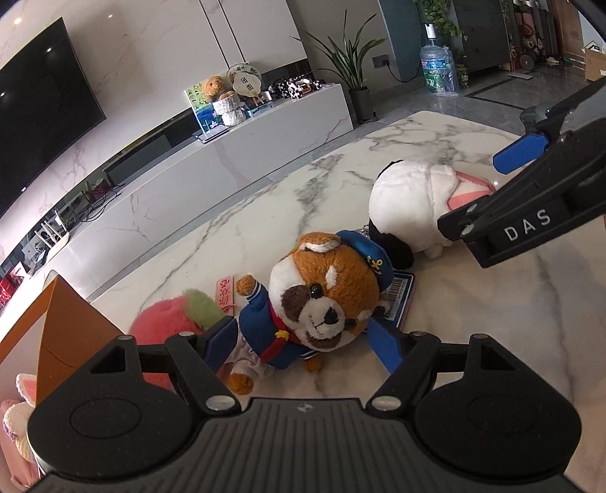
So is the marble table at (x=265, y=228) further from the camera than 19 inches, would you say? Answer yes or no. no
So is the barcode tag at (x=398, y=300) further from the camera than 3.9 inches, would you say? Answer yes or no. yes
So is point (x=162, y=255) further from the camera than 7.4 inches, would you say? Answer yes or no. yes
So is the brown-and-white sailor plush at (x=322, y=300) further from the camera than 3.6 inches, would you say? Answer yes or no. yes
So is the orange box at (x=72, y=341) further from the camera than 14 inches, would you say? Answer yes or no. no
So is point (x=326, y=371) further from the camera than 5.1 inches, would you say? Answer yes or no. yes
